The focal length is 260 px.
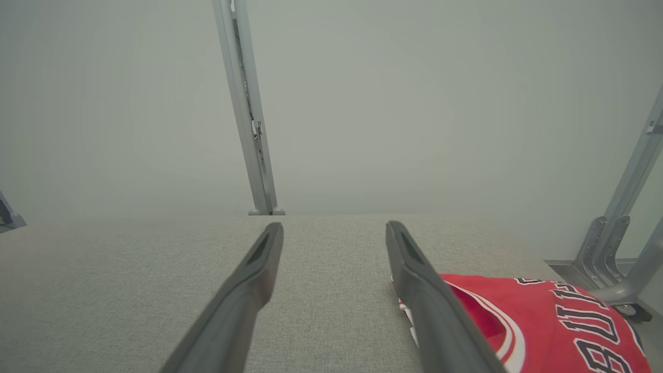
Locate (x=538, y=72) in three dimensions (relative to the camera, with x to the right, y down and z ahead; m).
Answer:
(0.476, -0.312, 0.567)

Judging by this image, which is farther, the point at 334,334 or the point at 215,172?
the point at 215,172

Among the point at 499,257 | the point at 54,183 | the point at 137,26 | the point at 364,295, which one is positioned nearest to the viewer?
the point at 364,295

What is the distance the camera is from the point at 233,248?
15.29 inches

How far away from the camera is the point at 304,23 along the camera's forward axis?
0.58 meters

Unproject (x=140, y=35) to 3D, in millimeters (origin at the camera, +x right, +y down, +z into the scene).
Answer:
(-476, -428, 609)

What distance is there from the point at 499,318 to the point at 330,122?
58.5 cm

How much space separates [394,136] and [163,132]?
2.129 ft

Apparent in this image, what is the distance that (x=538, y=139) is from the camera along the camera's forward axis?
0.63 meters

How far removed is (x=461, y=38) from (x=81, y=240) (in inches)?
34.04

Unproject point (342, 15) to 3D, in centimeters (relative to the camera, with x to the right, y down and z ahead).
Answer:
(2.3, -43.2, 56.6)

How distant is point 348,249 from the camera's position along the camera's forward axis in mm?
383

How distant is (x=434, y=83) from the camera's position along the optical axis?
60.7cm

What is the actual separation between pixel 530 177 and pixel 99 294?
927mm

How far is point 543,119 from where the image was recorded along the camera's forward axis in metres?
0.61

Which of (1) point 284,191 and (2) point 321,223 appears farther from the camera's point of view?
(1) point 284,191

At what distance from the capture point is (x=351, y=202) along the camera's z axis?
2.558ft

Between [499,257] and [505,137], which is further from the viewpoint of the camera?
[505,137]

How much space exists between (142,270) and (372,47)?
2.068 ft

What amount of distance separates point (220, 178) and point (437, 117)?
25.08 inches

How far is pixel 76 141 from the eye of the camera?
754 mm

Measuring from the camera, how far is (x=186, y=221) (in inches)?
19.30

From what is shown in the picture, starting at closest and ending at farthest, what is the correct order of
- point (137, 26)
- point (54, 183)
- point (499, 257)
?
point (499, 257)
point (137, 26)
point (54, 183)
